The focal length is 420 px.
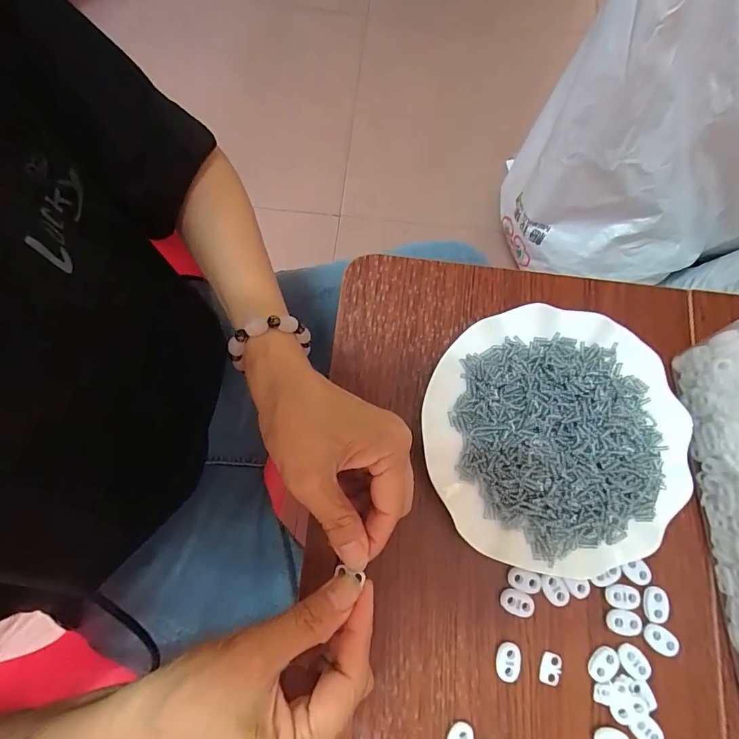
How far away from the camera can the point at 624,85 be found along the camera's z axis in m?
0.55

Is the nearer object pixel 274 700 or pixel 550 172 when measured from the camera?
pixel 274 700

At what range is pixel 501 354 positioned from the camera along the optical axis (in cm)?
31.7

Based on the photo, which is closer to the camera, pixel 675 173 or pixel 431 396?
pixel 431 396

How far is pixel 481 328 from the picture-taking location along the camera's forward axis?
317 mm

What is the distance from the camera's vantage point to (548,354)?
314mm

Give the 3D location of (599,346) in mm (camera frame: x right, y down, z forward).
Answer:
(172, -17, 315)

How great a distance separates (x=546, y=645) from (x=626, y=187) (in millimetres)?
642

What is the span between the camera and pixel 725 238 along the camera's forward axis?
0.72 metres

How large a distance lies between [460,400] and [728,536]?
20.1 centimetres

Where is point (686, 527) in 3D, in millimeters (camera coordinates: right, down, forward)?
(234, 117, 311)

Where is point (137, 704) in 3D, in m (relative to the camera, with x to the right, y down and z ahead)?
(-0.111, 0.161, 0.202)

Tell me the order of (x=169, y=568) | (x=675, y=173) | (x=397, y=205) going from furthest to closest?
(x=397, y=205), (x=675, y=173), (x=169, y=568)

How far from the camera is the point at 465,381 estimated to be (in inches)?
12.30

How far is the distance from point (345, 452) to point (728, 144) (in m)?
0.72

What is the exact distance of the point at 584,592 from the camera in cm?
29.1

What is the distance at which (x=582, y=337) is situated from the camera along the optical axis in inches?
12.67

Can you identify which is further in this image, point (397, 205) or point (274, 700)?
point (397, 205)

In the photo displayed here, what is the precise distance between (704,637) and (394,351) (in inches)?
11.67

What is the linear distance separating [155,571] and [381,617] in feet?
0.79

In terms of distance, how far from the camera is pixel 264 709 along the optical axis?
0.20 metres

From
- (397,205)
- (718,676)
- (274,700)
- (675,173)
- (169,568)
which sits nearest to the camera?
(274,700)

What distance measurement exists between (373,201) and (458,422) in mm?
872
